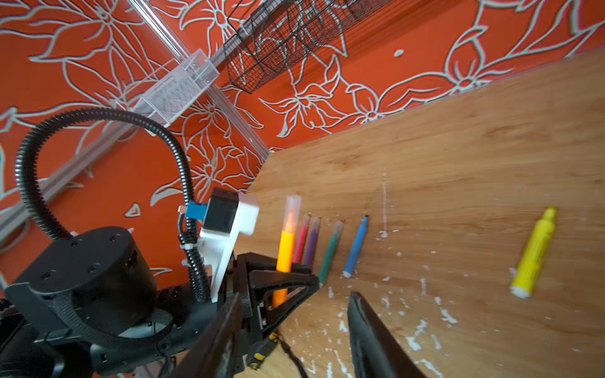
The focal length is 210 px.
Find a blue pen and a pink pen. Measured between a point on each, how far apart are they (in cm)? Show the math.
Blue pen: at (362, 231), depth ~ 41.3 cm
Pink pen: at (305, 222), depth ~ 52.8 cm
Offset in the image plane ~ 10.5 cm
Depth offset = 52.8 - 41.3 = 11.5 cm
Distance = sqrt(offset in the image plane**2 + depth offset**2) = sqrt(10.5**2 + 11.5**2) = 15.6 cm
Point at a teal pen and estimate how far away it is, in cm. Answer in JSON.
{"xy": [332, 244], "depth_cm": 43.5}
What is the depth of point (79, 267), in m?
0.143
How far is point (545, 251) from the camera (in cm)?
25.6
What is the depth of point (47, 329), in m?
0.156
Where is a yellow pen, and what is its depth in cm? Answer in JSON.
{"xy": [530, 264], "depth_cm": 24.9}
